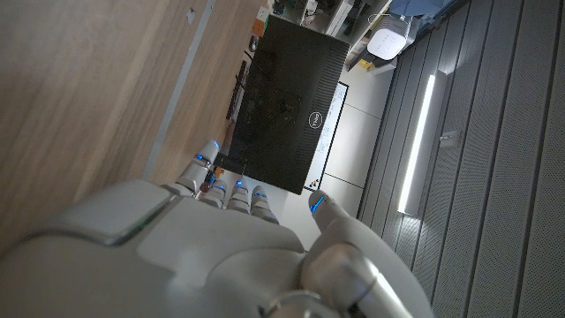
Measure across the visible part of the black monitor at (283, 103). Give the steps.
True span ≈ 34.4 cm
Endpoints: (245, 91), (324, 117)
Span in the image = √((324 − 245)² + (117 − 91)²) = 83 px
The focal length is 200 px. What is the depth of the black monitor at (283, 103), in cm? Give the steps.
Distance = focal length × true span / span in the image = 200 × 34.4 / 83 = 82.9 cm
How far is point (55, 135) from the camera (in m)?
0.114
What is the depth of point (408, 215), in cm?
168.4
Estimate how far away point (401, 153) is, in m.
1.926
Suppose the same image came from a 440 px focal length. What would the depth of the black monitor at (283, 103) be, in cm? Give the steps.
Distance = focal length × true span / span in the image = 440 × 34.4 / 83 = 182.4 cm
